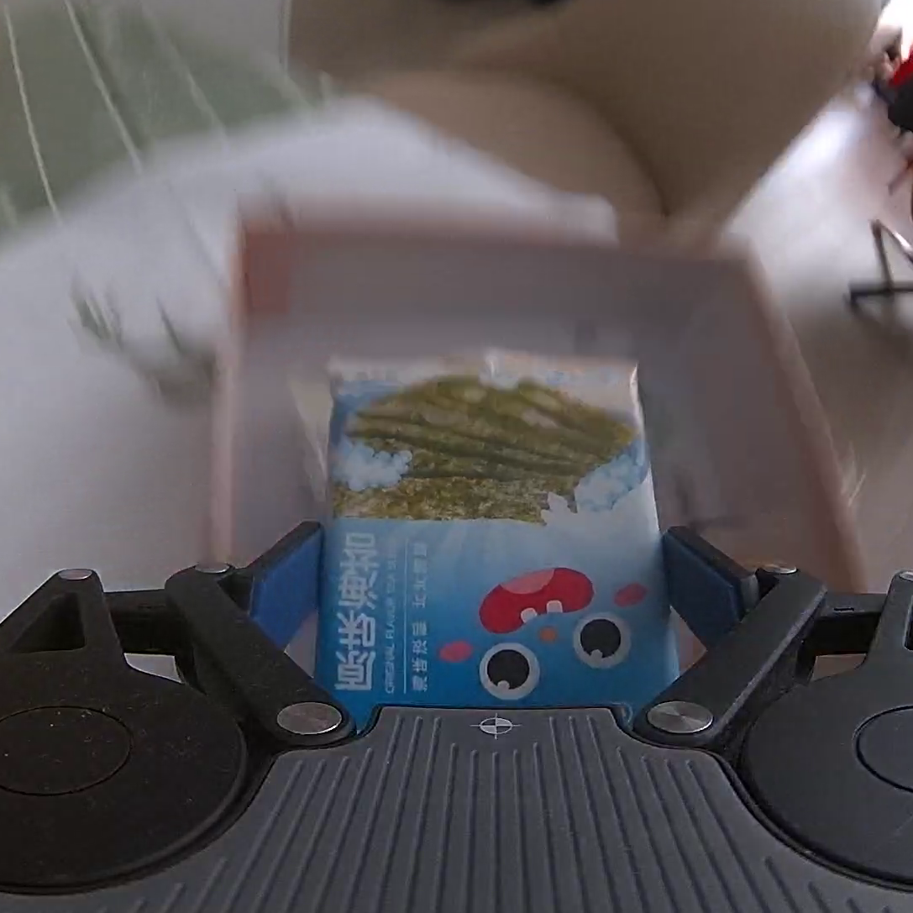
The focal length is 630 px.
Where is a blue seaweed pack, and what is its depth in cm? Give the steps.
Pixel: (493, 566)
Edge pixels: (325, 540), (660, 532)
Size in pixels = sqrt((660 - 325)^2 + (540 - 532)^2) = 335 px
True size ≈ 7.4 cm
Distance from the camera = focal length * true size / size in pixels = 630 * 7.4 / 335 = 13.9 cm
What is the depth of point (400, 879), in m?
0.04
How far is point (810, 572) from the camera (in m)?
0.20
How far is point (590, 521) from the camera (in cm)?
13.7
